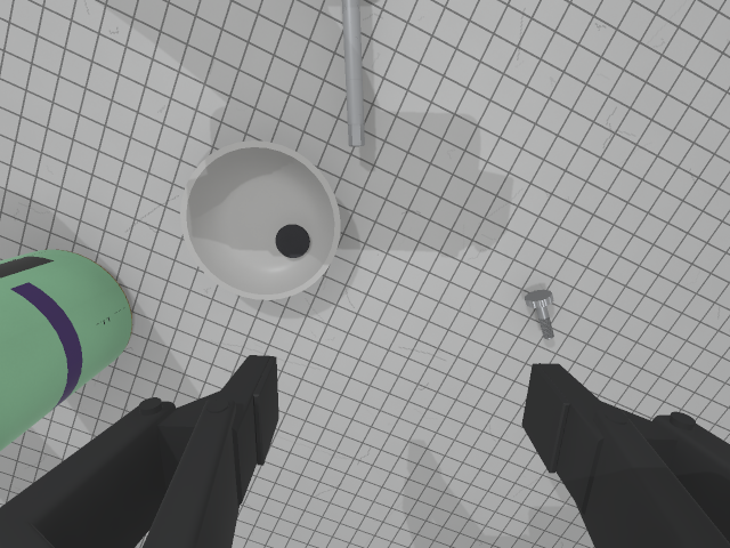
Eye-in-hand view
I'm wondering how far the spot at [399, 71] is from the bolt seen at [542, 314]. Use mm. About 149mm apart.
What's the depth of the bowl seen at [252, 215] in this frame (mm)? Estimated at 207mm.
Which lies at the greater depth: the spot at [683, 355] or the spot at [399, 71]? The spot at [683, 355] lies farther out.
